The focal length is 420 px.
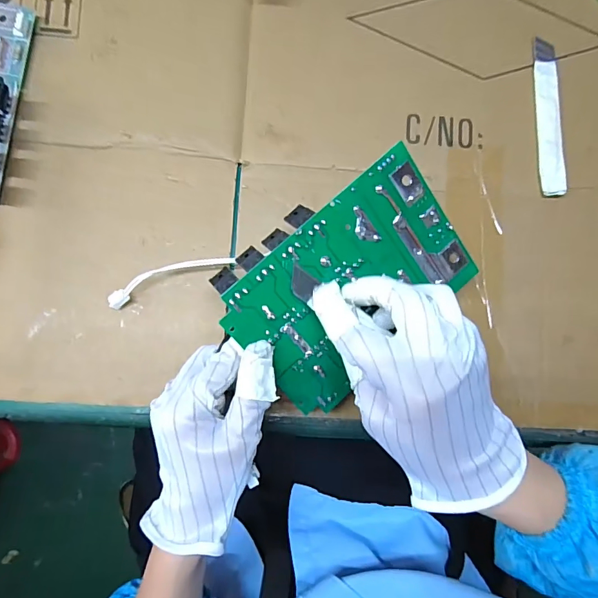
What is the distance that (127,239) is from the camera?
1.098 ft

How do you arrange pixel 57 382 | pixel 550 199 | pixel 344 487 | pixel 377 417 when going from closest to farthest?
1. pixel 377 417
2. pixel 57 382
3. pixel 550 199
4. pixel 344 487

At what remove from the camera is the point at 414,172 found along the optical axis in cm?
28.6

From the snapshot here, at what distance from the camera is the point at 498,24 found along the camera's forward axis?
0.376 meters

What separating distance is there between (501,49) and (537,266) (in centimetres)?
19.0

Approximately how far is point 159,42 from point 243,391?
295 mm

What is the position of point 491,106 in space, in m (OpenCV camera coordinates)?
(0.163, -0.163, 0.364)

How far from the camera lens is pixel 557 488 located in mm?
262

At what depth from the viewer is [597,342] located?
337 mm

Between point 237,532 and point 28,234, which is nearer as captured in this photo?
point 28,234

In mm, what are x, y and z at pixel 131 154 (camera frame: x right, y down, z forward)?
(-132, -113, 345)

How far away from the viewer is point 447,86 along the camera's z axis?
0.365 meters

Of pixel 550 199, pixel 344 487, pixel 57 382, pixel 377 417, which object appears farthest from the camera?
pixel 344 487

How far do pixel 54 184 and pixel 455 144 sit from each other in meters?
0.324

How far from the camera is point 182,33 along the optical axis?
1.196ft

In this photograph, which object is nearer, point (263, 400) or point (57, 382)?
point (263, 400)

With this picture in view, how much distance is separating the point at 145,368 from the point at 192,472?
0.336 ft

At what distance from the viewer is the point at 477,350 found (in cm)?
24.1

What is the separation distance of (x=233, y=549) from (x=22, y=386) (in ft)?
0.845

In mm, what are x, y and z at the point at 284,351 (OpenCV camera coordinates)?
(-10, 36, 277)

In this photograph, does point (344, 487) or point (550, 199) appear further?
point (344, 487)

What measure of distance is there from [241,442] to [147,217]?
0.632 feet

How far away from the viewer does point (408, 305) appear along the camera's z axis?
0.231 metres
